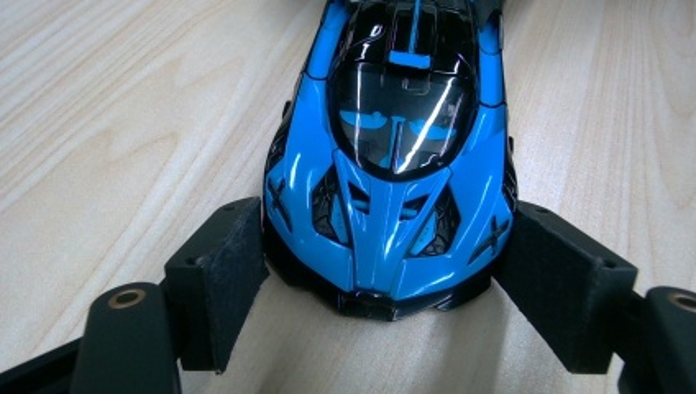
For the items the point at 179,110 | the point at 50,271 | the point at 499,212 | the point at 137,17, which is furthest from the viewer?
the point at 137,17

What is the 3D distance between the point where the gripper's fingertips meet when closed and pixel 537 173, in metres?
0.060

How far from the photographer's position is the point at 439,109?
0.296 ft

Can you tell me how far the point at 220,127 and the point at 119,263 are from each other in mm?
55

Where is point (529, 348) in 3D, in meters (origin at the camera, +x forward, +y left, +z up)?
(0.098, -0.050, -0.042)

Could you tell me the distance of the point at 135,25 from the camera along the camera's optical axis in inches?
5.88

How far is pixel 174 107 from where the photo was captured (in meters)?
0.131

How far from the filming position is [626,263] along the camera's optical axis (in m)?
0.062

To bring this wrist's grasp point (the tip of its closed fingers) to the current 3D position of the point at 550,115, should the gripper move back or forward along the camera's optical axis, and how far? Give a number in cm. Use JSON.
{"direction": "forward", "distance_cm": 2.3}

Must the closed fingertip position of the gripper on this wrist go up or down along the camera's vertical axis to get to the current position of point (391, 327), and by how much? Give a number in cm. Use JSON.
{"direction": "down", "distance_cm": 2.9}

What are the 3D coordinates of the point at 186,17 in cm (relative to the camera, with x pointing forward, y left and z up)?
(15.3, 7.0, 7.8)

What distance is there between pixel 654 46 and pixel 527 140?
0.087 meters

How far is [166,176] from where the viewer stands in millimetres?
118

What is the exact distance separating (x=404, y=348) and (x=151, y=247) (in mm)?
80

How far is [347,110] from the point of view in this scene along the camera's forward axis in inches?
3.55

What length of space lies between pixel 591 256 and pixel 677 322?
15mm

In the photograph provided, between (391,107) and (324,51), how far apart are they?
27 mm

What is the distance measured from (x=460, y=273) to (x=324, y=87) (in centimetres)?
5.8

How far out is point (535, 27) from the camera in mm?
159

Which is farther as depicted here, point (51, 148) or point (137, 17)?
point (137, 17)

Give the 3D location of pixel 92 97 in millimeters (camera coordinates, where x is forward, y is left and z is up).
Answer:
(132, 95, 37)

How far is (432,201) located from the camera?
0.083 meters

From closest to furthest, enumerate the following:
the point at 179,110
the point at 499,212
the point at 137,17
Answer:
the point at 499,212 < the point at 179,110 < the point at 137,17

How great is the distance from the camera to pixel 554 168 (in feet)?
0.412

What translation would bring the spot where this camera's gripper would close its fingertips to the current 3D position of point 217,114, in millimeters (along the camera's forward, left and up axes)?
(17, 57, 38)

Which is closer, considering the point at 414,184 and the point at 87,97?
the point at 414,184
